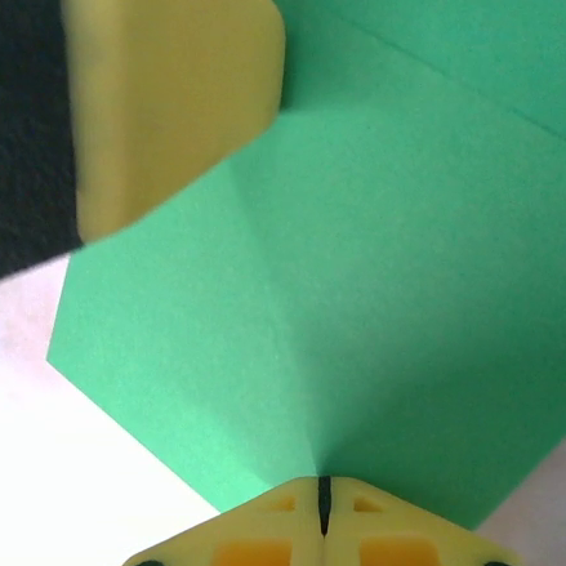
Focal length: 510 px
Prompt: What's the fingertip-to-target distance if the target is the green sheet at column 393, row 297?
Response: 0.042 meters

